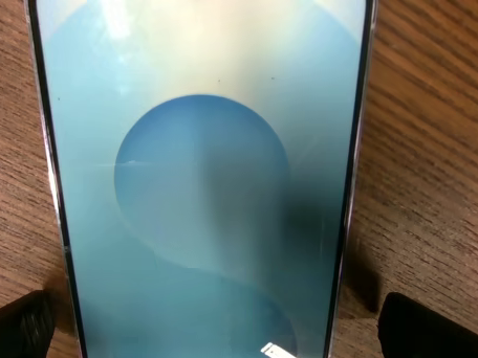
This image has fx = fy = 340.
> Is 3 cm more than the distance from the fingertips to the phone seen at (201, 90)? Yes or no?
no
